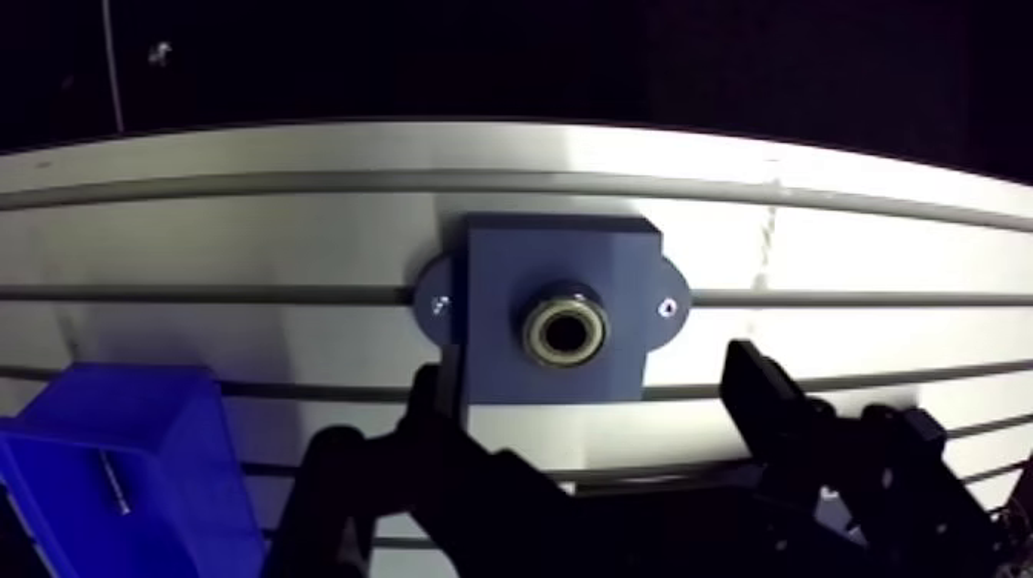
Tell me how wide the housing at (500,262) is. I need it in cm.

Around 8 centimeters across.

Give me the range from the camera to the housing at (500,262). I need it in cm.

I'd estimate 22 centimeters.

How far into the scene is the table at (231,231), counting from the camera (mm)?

Somewhere near 236 millimeters.

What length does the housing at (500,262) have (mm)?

I'd put the housing at (500,262) at 120 millimeters.

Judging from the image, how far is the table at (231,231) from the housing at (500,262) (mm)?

Approximately 118 millimeters.

